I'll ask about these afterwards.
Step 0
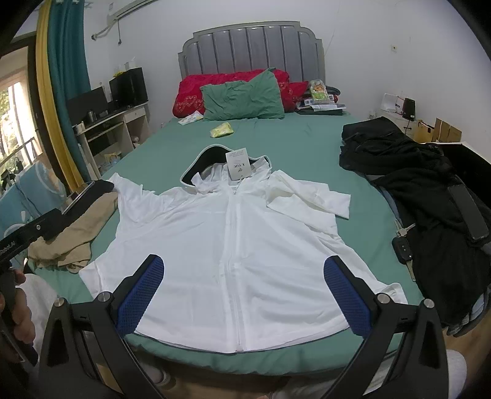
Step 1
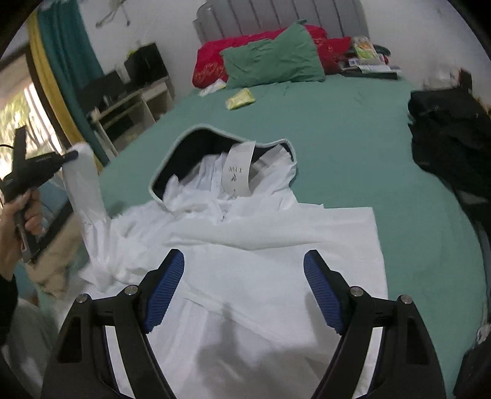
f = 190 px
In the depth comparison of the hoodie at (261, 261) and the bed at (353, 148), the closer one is the hoodie.
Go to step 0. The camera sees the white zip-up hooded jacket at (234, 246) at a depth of 14 inches.
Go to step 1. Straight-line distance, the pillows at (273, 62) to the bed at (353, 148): 30 inches.
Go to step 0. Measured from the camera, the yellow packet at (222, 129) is 36 inches away.
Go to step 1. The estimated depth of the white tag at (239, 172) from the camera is 11 inches.
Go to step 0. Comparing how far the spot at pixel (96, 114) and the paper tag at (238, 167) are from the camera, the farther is the spot at pixel (96, 114).
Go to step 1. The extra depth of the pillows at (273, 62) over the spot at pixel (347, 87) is 7 inches.
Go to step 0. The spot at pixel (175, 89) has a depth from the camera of 66 inches.
